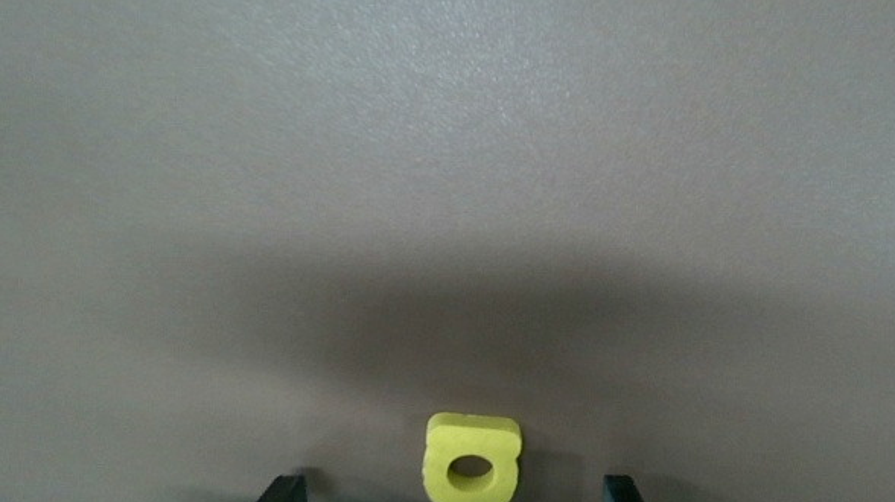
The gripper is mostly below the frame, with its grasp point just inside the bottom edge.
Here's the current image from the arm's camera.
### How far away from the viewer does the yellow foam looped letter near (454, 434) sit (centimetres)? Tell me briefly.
Looks like 14 centimeters.

